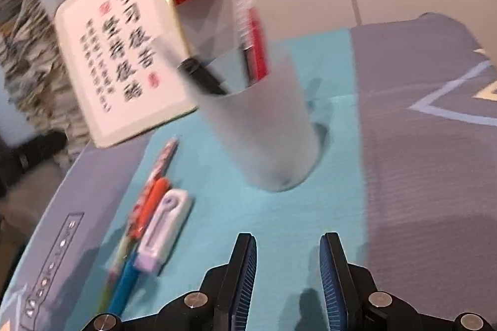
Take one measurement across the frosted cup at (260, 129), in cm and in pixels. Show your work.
Real size ≈ 6.7 cm
Endpoints: (220, 143), (307, 113)
Apparent size = sqrt((307 - 220)^2 + (143 - 113)^2) = 92 px
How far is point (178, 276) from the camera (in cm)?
21.1
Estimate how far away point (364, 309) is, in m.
0.076
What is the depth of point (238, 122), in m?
0.194
